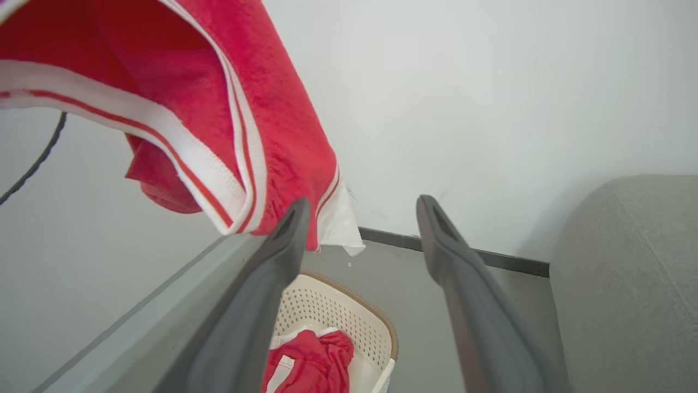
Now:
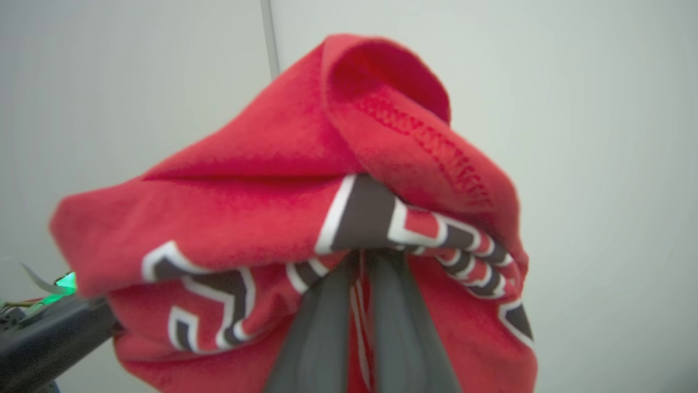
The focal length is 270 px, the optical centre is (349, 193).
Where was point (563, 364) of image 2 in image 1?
[477, 189]
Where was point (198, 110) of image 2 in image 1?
out of view
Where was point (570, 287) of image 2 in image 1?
[490, 118]
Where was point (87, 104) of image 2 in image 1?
out of view
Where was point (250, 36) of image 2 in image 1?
out of view
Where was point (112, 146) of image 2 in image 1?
out of view
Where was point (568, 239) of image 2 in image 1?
[493, 70]
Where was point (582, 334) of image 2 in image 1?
[494, 160]
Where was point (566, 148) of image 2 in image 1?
out of view
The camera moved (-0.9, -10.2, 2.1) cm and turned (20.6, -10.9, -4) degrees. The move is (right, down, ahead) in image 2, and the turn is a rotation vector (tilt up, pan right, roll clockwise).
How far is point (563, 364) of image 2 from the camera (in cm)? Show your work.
Same point in image 1: (477, 189)
Lens distortion: too large to triangulate
Depth ≈ 48.0 cm
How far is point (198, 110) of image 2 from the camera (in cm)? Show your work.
Same point in image 1: out of view, so can't triangulate
Depth ≈ 58.1 cm
